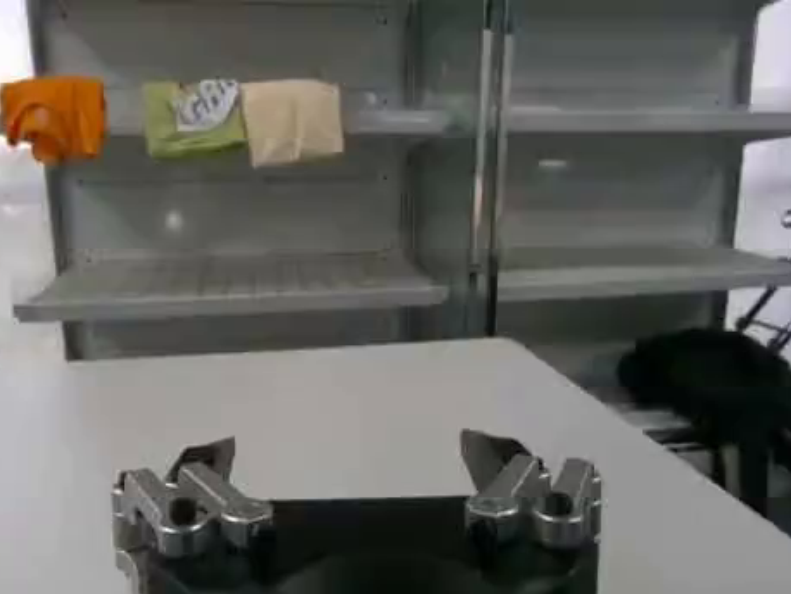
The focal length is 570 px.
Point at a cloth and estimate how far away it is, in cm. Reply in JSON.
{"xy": [52, 106], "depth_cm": 105.0}
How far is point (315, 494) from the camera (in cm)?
39.7
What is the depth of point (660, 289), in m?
1.340
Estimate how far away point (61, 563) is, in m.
0.331
